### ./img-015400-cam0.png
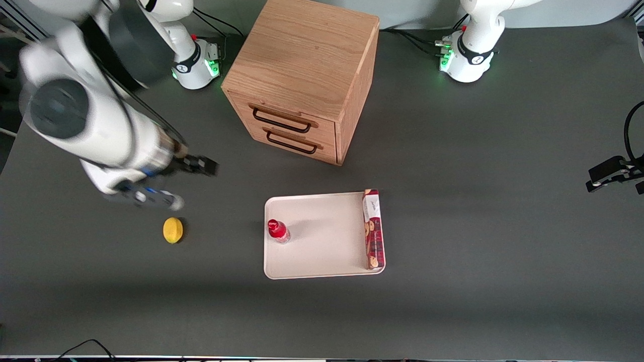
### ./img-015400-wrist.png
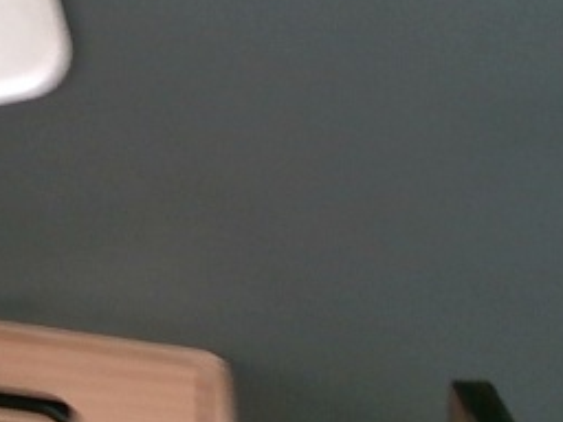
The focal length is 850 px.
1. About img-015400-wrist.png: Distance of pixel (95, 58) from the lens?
53.7 cm.
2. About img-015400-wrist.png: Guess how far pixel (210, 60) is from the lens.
54.6 cm.
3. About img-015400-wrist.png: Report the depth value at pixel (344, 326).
64.1 cm.
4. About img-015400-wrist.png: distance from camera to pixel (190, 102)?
55.6 cm.
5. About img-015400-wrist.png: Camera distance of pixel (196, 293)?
61.6 cm.
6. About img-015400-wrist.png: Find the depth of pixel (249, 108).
56.3 cm.
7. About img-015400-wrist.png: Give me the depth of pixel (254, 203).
59.2 cm.
